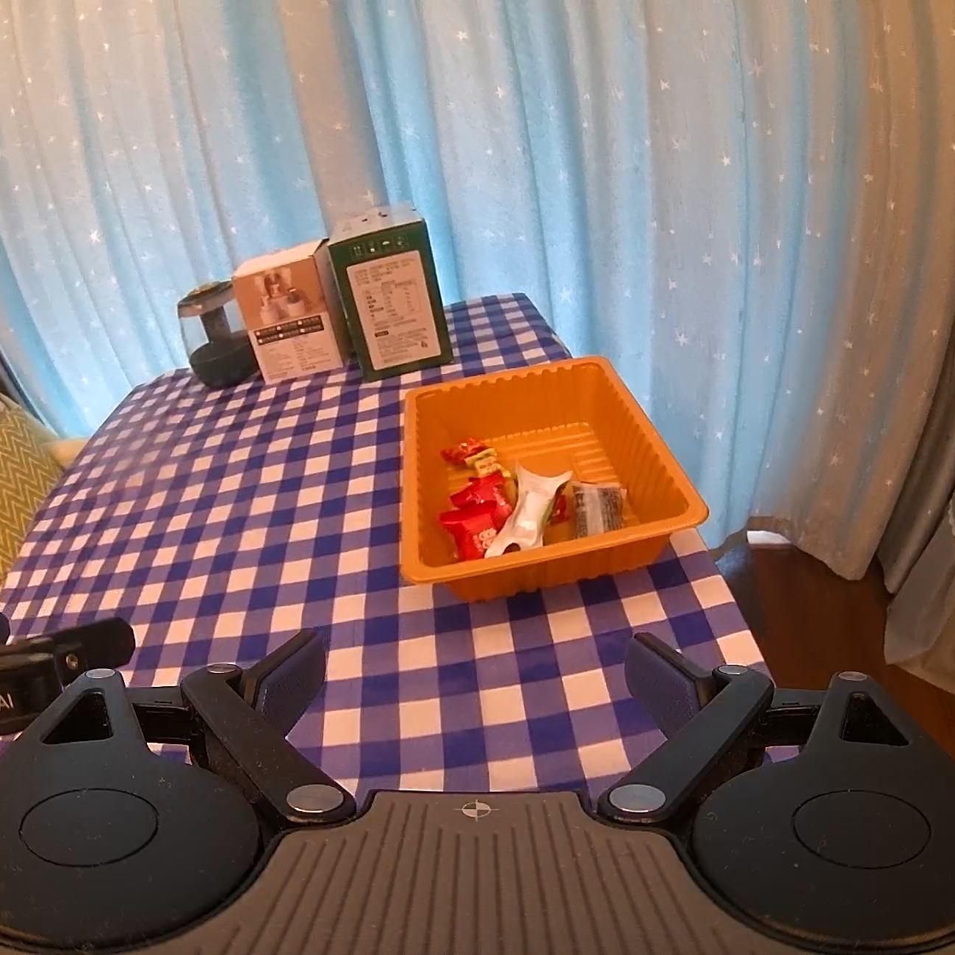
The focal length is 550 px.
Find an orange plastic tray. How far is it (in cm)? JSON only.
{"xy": [564, 416], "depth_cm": 57.9}
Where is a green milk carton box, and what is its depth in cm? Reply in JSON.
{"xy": [380, 253], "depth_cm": 63.2}
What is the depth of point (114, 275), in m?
1.013
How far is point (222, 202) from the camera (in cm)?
88.7
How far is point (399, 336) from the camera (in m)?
0.706
